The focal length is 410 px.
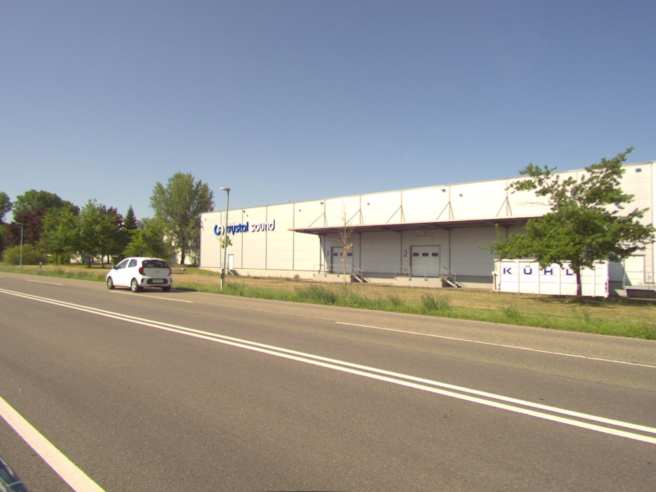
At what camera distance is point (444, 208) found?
39.2 metres

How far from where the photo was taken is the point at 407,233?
41.5 metres

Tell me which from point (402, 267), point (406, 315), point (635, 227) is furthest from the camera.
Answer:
point (402, 267)

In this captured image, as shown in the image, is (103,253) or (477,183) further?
(103,253)

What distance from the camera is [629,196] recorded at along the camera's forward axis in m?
15.8

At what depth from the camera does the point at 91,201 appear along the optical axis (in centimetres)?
5072

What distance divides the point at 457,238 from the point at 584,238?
22468 millimetres

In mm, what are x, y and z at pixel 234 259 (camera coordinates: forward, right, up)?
(58187, -13444, -1836)

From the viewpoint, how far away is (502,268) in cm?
2962

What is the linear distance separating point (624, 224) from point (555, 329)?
850 centimetres

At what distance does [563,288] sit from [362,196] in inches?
873

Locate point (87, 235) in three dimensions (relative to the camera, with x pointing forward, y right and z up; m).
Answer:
(47.62, -28.88, 1.25)

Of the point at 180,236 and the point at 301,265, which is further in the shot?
the point at 180,236

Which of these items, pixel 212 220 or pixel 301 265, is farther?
pixel 212 220

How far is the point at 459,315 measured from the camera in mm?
11105

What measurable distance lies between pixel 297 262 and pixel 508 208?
81.4ft

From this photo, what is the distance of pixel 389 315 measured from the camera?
37.9 ft

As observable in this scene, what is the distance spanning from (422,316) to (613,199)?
10122 millimetres

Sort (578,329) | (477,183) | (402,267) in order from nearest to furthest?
(578,329) → (477,183) → (402,267)

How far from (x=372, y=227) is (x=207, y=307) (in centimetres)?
2749

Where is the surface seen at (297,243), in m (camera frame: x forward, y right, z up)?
(50.62, -3.83, 0.31)

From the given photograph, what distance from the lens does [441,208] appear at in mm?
39333

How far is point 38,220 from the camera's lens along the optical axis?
233 feet
